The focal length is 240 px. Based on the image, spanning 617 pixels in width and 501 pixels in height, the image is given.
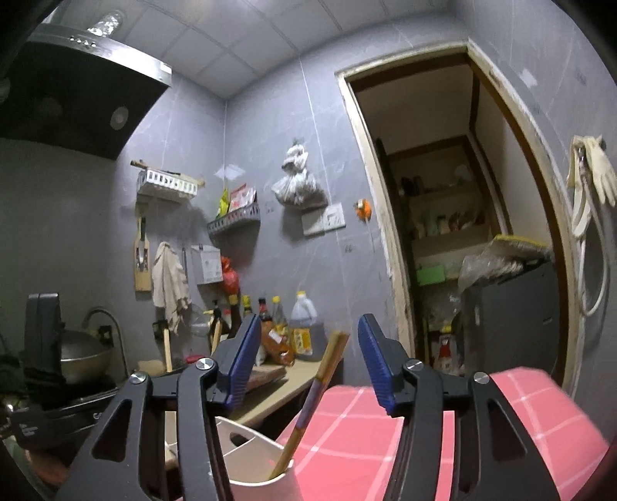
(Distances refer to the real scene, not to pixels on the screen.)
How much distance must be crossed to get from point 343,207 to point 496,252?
884mm

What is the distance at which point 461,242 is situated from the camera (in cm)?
172.5

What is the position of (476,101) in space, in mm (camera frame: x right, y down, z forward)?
(1220, -1118, 1088)

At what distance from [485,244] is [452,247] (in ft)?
1.040

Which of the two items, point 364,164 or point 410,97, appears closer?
point 364,164

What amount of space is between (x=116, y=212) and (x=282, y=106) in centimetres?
94.2

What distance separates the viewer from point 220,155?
122.5 centimetres

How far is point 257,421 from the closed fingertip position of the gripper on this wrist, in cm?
42.2

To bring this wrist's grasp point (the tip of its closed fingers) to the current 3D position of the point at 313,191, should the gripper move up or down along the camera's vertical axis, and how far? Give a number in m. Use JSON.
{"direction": "up", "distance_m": 0.279}

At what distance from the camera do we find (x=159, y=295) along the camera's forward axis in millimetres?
744

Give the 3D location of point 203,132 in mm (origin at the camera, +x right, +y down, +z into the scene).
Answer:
(-588, -713, 1124)

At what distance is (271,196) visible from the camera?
103.4cm

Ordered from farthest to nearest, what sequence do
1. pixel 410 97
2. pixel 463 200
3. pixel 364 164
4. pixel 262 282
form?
pixel 463 200 > pixel 410 97 > pixel 262 282 > pixel 364 164

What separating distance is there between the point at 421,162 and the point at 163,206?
6.868 ft

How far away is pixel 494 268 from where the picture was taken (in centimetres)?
93.6

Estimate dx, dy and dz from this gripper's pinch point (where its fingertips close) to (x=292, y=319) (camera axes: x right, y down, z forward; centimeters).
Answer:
(-5.0, 19.0, 72.1)

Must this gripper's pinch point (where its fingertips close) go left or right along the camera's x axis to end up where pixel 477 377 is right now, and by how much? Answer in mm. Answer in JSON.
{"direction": "right", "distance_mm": 68}

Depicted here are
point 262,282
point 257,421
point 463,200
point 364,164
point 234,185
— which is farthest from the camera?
point 463,200

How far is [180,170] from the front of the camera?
3.187 ft

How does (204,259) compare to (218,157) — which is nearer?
(204,259)

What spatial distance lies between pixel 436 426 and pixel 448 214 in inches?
84.63

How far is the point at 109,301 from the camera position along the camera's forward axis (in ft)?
1.972

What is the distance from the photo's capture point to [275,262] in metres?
0.997

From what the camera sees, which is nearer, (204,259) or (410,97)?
(204,259)

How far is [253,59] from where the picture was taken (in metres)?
1.027

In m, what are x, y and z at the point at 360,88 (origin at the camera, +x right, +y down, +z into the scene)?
(0.277, -0.866, 0.966)

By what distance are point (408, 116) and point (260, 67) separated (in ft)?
3.990
